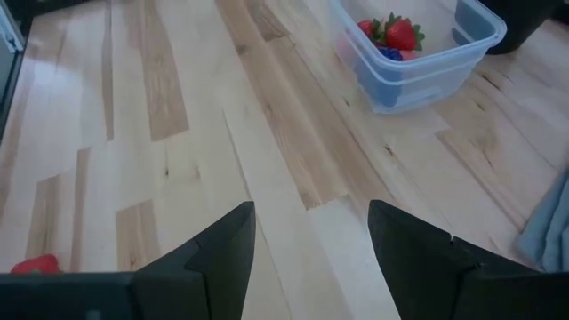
You point straight at the red strawberry located at 42,263 after moving 8.6 inches left and 4.3 inches down.
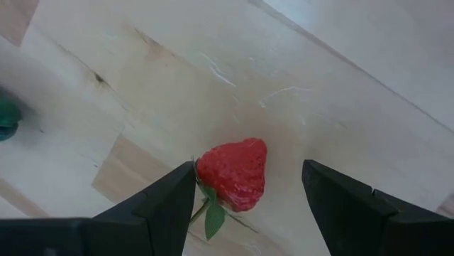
You point straight at the red strawberry located at 230,166 after moving 0.4 inches left and 0.3 inches up.
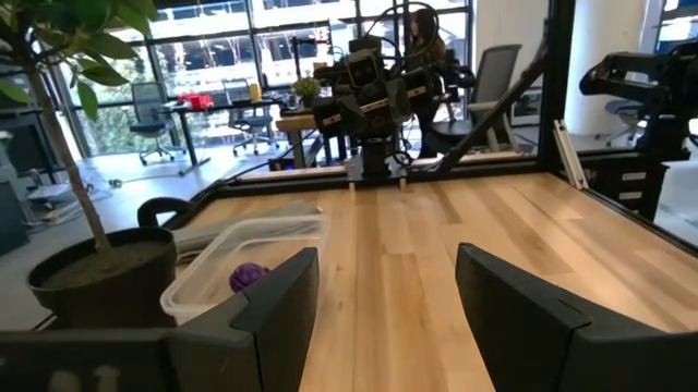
You point straight at the black pot located at 115,303 after moving 8.6 inches left and 5.3 inches down.
